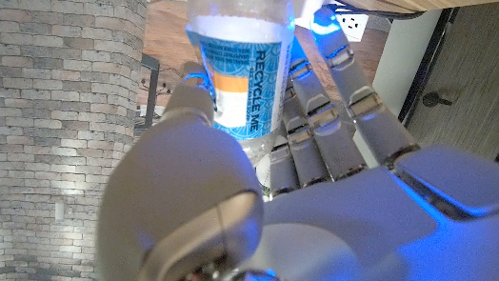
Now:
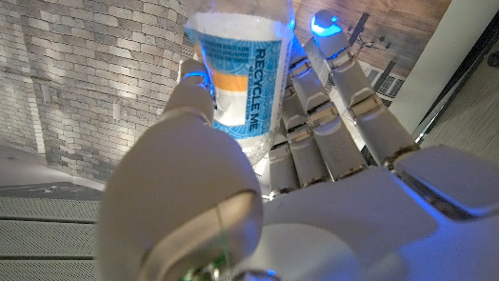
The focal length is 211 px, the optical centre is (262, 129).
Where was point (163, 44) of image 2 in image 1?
[112, 137]
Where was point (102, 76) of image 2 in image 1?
[42, 178]
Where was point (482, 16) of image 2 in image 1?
[410, 65]
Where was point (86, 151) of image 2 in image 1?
[19, 261]
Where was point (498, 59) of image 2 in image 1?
[430, 100]
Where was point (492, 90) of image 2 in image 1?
[432, 125]
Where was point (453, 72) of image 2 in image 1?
[399, 112]
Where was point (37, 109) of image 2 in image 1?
out of view
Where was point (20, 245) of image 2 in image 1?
out of view
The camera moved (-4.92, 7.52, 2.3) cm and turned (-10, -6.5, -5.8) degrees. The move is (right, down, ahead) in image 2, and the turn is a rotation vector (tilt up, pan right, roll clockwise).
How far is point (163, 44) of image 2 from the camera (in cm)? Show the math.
Same point in image 1: (112, 137)
Lens distortion: small, but non-square pixels can throw off triangulation
Depth ≈ 46.0 cm
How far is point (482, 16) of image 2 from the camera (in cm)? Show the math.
Same point in image 1: (410, 65)
Lens distortion: small, but non-square pixels can throw off triangulation
Depth ≈ 121.3 cm
